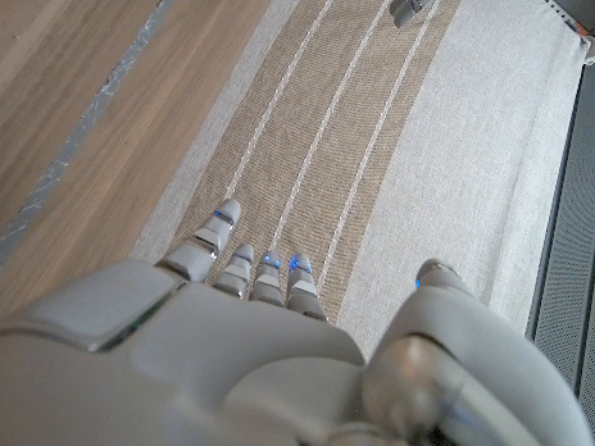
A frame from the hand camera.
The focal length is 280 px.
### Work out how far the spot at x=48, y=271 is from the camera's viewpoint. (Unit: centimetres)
Around 27.5 centimetres.

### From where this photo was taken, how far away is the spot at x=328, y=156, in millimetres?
Its depth is about 564 millimetres.

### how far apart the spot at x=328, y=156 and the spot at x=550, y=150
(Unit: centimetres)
Just about 60.7 centimetres.

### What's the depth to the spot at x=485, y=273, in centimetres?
It's 61.0 centimetres away.

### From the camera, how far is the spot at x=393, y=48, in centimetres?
64.7 centimetres, roughly.

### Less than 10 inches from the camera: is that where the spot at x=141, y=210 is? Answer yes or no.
No.

